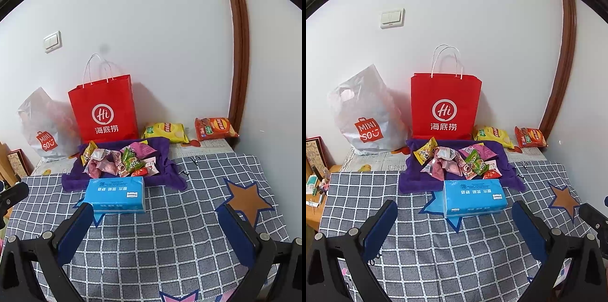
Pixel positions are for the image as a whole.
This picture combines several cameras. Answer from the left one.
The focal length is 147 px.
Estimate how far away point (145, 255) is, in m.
0.28
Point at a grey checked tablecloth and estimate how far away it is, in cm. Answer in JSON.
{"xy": [177, 238], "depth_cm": 30.7}
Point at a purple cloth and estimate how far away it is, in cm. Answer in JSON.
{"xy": [165, 148], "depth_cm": 51.0}
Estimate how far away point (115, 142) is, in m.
0.57
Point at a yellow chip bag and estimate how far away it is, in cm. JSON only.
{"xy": [165, 131], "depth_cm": 59.7}
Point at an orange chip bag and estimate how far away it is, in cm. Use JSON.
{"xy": [215, 128], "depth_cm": 60.5}
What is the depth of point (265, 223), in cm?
29.3
